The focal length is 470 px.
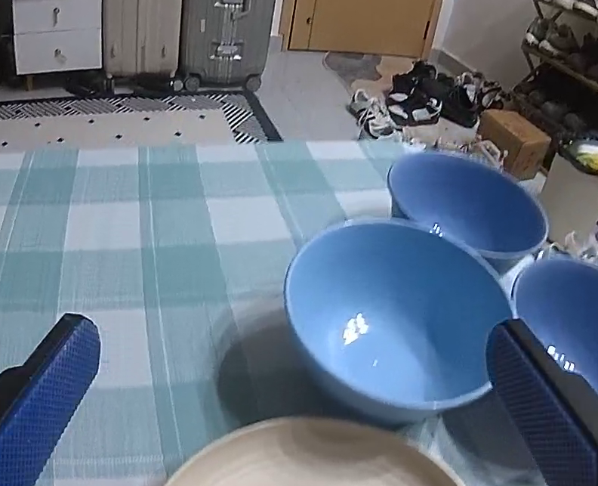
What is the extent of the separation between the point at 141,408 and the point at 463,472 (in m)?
0.28

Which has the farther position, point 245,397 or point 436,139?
point 436,139

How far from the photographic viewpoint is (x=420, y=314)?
0.45 m

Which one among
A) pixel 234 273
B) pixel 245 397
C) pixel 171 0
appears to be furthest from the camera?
pixel 171 0

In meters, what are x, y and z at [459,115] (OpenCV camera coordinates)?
(0.827, -0.636, 2.201)

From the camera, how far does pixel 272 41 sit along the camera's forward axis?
8.889ft

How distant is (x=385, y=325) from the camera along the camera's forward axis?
1.484 feet

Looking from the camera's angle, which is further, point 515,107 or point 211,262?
point 515,107

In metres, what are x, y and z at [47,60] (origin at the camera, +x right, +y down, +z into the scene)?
(-1.159, -0.805, 1.770)

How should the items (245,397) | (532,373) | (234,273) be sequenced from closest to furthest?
(532,373), (245,397), (234,273)

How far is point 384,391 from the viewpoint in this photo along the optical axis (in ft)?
1.31

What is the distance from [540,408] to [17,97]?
91.85 inches

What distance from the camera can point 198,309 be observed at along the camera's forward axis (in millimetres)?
456

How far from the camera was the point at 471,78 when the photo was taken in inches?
95.37

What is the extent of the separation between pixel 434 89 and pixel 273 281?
81.04 inches

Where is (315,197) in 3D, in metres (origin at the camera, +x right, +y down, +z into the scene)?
(0.023, -0.063, 0.637)

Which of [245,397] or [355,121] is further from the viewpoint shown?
[355,121]

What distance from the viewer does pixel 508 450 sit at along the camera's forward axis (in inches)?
14.68

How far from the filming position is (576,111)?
1796mm

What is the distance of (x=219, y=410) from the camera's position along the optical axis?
1.232 ft

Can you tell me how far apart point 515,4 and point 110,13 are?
7.475 ft

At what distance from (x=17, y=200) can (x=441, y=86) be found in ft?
7.25

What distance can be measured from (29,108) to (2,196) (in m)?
1.61
